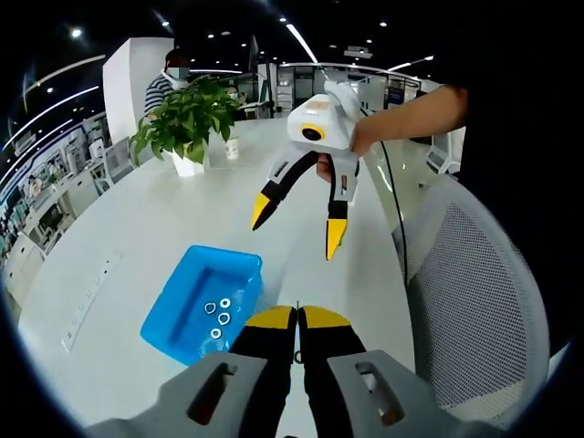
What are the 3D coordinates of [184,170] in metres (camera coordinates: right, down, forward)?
(-0.398, -0.178, 0.595)

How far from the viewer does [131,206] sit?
0.468 meters

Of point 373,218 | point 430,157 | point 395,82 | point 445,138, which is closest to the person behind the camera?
point 373,218

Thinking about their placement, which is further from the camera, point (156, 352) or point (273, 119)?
point (273, 119)

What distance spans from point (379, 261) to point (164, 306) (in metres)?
0.338

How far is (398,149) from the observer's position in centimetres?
342.3

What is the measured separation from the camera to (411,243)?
0.316 meters

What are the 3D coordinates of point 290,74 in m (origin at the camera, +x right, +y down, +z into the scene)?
(-0.155, -4.490, 4.722)

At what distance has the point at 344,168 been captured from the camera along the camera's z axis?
0.744ft

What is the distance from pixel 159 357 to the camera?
16.2cm

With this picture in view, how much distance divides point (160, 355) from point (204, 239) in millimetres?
240

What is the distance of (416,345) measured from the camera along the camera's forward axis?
0.662ft

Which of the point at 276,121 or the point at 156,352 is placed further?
the point at 276,121

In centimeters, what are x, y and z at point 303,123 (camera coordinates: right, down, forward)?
(0.8, -10.1, 18.6)

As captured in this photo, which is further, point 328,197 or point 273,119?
point 273,119

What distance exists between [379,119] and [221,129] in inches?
19.30

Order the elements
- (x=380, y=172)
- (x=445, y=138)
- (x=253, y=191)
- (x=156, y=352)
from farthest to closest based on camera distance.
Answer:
(x=380, y=172), (x=445, y=138), (x=253, y=191), (x=156, y=352)

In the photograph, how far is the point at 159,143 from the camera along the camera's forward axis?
0.446 metres

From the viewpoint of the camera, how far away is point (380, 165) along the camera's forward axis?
105.70 inches

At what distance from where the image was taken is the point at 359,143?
0.247 meters

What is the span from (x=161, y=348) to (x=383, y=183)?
98.07 inches

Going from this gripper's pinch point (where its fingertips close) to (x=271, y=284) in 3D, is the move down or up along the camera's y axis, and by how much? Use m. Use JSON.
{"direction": "down", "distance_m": 0.038}

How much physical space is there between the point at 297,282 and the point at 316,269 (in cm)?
3.8

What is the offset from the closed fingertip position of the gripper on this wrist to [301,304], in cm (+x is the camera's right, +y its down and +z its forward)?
(0.5, 5.8, 13.2)

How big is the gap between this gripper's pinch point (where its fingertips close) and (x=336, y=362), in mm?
67

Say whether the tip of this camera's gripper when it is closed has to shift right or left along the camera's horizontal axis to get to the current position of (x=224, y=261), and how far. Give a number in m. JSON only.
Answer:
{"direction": "left", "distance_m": 0.110}

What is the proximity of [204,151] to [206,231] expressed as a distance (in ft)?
0.983
